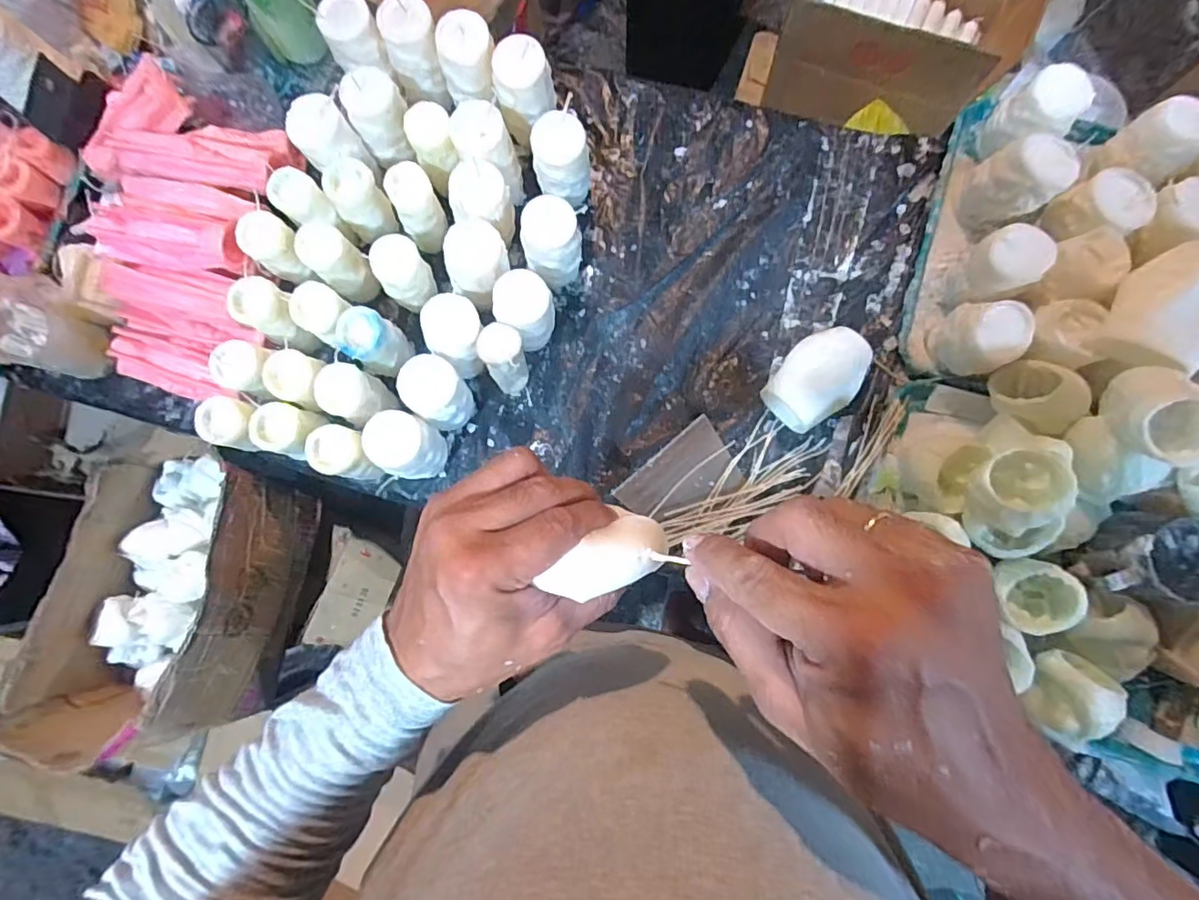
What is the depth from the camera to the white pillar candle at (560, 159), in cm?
63.9
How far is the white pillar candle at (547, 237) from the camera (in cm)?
63.7
